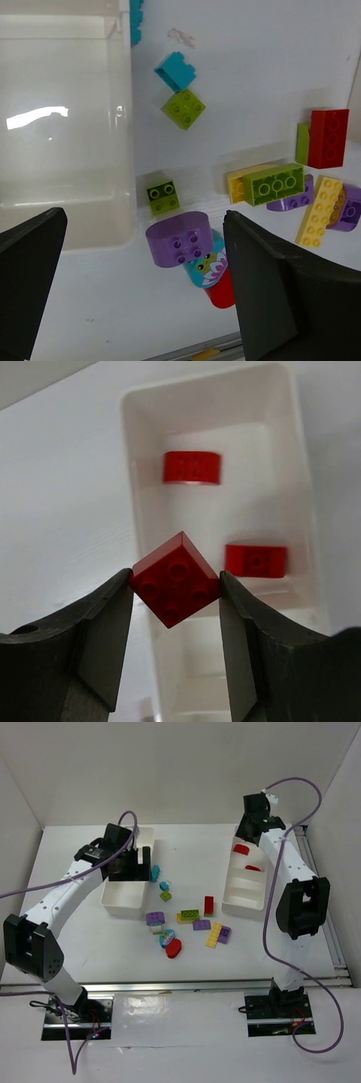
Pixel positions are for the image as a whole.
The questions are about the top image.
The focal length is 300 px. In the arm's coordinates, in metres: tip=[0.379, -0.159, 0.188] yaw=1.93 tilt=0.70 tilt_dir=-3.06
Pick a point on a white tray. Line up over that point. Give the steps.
White tray: at (48, 173)
Where the gripper would land: (110, 165)
Gap right in the image ≈ -0.065 m
Gap up in the image ≈ -0.006 m
Image right, in the arm's axes = (cos(yaw), sin(yaw)) = (cos(1.93), sin(1.93)) = (-0.352, 0.936)
Image up, in the arm's axes = (-sin(yaw), cos(yaw)) = (-0.936, -0.352)
Move = gap right × image right + gap up × image up = -0.065 × (-0.352, 0.936) + (-0.006) × (-0.936, -0.352) = (0.028, -0.059) m
Target = tip + move = (0.379, -0.159) + (0.028, -0.059) = (0.407, -0.218) m
Length of the move = √(0.028² + (-0.059)²) = 0.065 m
Lined up already (within 0.02 m)? 0.065 ≥ 0.02, so no
